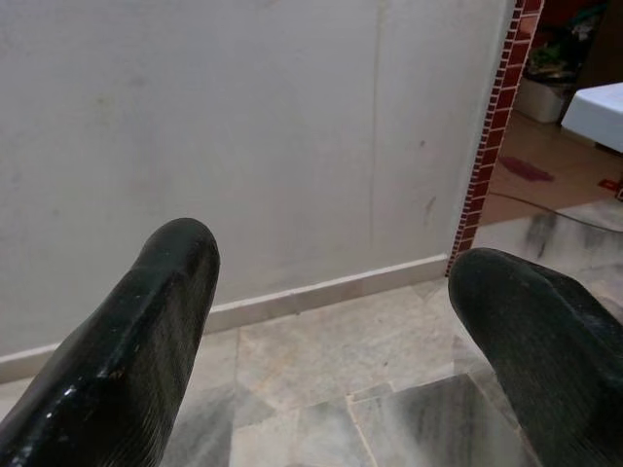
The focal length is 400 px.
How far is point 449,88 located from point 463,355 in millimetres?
674

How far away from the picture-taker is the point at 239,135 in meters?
0.834

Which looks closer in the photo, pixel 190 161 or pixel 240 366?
pixel 190 161

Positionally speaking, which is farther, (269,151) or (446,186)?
(446,186)

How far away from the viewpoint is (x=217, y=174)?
862 millimetres

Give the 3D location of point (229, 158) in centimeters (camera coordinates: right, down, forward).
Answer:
(-18.0, -16.2, 85.0)

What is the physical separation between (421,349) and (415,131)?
0.565m

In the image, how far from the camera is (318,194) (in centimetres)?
96.0

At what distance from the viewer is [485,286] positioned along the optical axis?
0.300ft

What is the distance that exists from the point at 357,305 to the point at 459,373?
0.330 meters

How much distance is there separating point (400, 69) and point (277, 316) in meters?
0.720

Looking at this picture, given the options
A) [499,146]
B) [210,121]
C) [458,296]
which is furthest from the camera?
[499,146]

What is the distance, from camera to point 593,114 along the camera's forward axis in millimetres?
476

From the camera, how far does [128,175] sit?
0.814 metres

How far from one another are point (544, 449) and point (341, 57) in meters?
0.844

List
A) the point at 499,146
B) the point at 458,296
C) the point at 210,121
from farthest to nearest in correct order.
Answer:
the point at 499,146 → the point at 210,121 → the point at 458,296

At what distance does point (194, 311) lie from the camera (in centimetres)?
8.3

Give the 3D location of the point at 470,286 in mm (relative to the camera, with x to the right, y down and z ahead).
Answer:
(39, 13, 97)

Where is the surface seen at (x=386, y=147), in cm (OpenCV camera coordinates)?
(17.6, -20.6, 94.7)

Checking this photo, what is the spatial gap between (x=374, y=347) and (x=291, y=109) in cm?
64.6

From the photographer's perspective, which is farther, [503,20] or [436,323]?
[436,323]

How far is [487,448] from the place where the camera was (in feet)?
2.839

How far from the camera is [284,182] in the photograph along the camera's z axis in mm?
917
